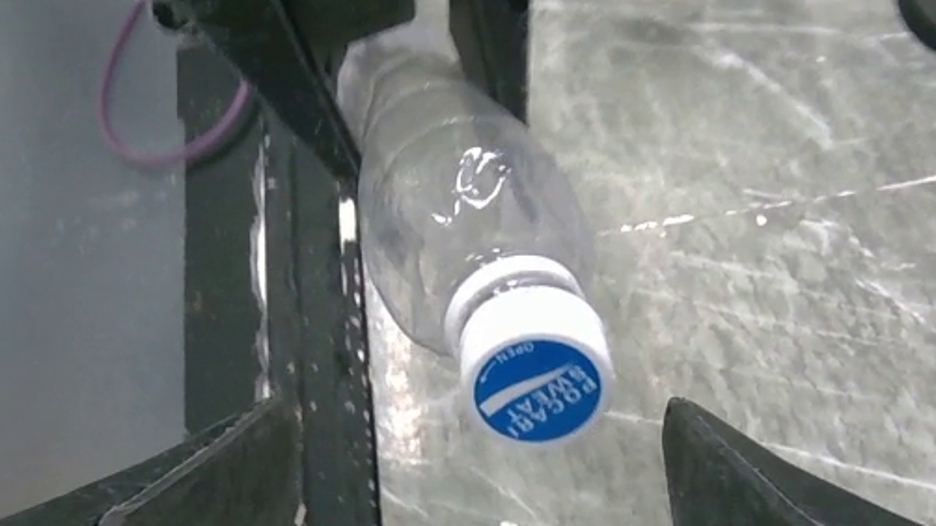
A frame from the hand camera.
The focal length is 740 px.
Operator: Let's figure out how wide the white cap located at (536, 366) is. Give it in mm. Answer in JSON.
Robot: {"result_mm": 29}
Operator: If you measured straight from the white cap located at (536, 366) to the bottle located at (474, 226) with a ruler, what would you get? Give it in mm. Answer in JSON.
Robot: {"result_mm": 44}
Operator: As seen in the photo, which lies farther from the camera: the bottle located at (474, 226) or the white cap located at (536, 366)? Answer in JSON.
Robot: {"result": "bottle"}
